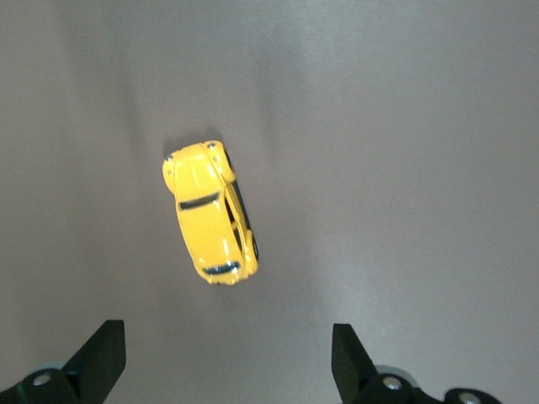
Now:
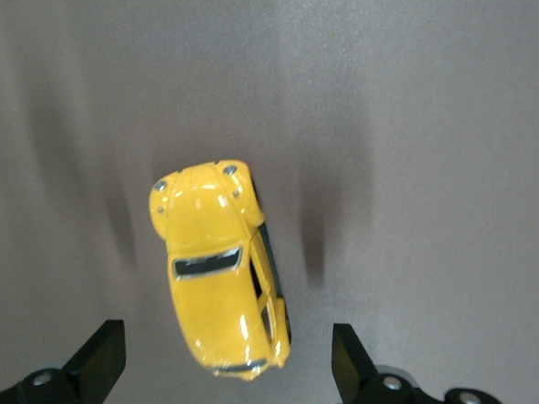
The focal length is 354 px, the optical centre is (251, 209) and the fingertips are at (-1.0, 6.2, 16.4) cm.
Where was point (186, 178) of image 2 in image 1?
[184, 153]
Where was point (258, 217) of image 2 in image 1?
[230, 175]
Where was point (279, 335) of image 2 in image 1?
[249, 252]
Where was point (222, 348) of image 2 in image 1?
[211, 253]
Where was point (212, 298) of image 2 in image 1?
[203, 221]
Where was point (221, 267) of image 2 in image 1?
[207, 202]
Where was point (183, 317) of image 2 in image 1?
[186, 234]
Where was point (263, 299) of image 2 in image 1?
[235, 224]
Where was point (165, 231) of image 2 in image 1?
[173, 185]
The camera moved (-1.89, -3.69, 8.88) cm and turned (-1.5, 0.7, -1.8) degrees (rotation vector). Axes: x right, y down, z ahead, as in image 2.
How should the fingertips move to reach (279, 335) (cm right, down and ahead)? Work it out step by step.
In image 1: (249, 252)
Lens distortion: small
Without the rotation = (249, 252) rotated by (1.5, -0.7, 1.8) degrees = (243, 242)
Parallax in y = 242 - 335 = -93 px
Pixels from centre = 242 - 209 = 33 px
Depth = (focal length · move down - pixels from centre · move ahead) / parallax = (354 · (-3.69) - 33 · 8.88) / (-93) = (-1306.26 - 293.04) / (-93) = -1599.3 / (-93) = 17.2 cm
Right of the camera = (x - centre x) · depth / focal length = (279 - 251) · 17.2 / 354 = 1.4 cm
Down from the camera = (y - centre y) · depth / focal length = (335 - 209) · 17.2 / 354 = 6.1 cm
From the fingertips = (right, down, depth) - fingertips = (1.4, 6.1, 17.2) - (-1.0, 6.2, 16.4) = (2.4, -0.1, 0.8) cm
Between the fingers? maybe
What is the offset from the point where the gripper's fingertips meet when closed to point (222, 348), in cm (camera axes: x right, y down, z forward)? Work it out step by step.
In image 1: (211, 253)
Lens distortion: small
Without the rotation = (211, 253) rotated by (1.5, -0.7, 1.8) degrees = (206, 242)
Parallax in y = 242 - 348 = -106 px
Pixels from centre = 242 - 209 = 33 px
Depth = (focal length · move down - pixels from centre · move ahead) / parallax = (354 · (-3.69) - 33 · 8.88) / (-106) = (-1306.26 - 293.04) / (-106) = -1599.3 / (-106) = 15.1 cm
Right of the camera = (x - centre x) · depth / focal length = (222 - 251) · 15.1 / 354 = -1.2 cm
Down from the camera = (y - centre y) · depth / focal length = (348 - 209) · 15.1 / 354 = 5.9 cm
From the fingertips = (right, down, depth) - fingertips = (-1.2, 5.9, 15.1) - (-1.0, 6.2, 16.4) = (-0.2, -0.3, -1.3) cm
Between the fingers? yes
